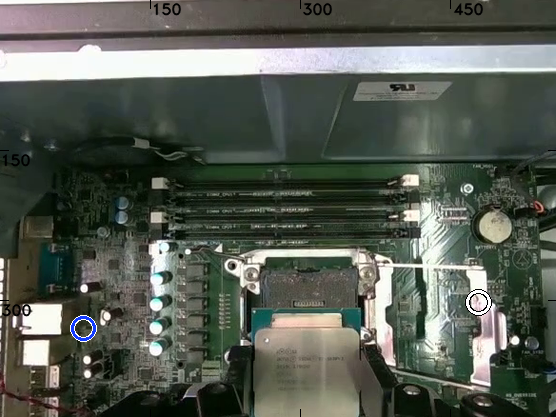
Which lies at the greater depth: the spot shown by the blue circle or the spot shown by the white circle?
The spot shown by the blue circle is the more distant one.
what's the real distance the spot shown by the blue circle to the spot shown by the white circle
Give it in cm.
Best guess: 22.7 centimeters.
